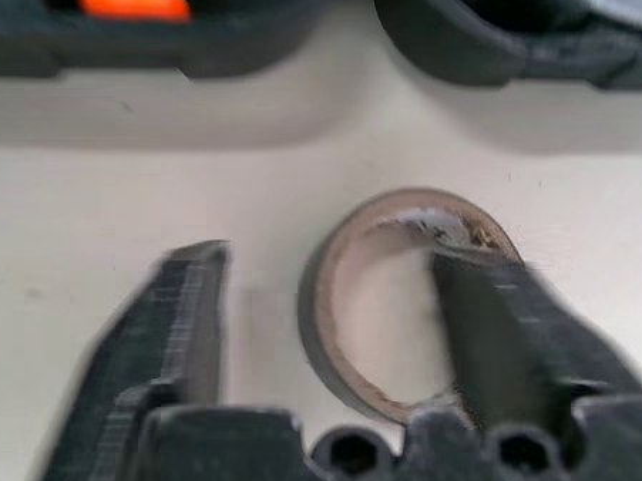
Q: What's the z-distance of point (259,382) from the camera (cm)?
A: About 11.4 centimeters
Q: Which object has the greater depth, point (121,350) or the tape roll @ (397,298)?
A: The tape roll @ (397,298)
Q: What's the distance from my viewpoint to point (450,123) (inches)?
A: About 5.5 inches
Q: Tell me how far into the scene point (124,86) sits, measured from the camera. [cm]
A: About 12.1 centimeters
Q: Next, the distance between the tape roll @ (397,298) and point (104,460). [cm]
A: About 7.4 centimeters
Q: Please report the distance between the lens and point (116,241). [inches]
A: About 4.5 inches
